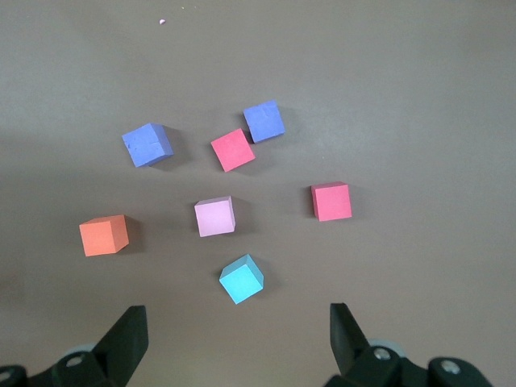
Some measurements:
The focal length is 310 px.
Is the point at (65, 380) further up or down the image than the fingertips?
down
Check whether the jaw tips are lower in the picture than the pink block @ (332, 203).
yes
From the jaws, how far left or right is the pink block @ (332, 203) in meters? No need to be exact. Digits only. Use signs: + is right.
0.14
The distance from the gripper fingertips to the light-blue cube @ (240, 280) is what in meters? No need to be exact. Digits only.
0.44
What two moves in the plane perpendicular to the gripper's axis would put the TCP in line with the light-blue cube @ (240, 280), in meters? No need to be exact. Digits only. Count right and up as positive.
(-0.02, -0.15)
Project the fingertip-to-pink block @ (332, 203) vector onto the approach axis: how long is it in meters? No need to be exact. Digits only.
0.40
